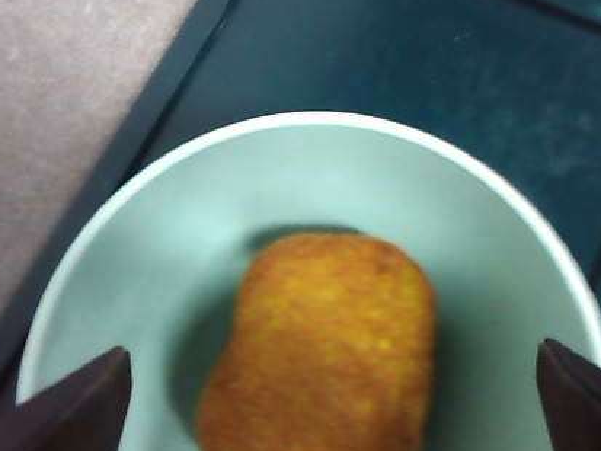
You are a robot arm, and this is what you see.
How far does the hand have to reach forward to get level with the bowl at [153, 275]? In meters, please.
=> Close to 0.050 meters.
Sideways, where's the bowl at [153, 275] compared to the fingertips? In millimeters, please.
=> 49 millimeters to the left, more or less.
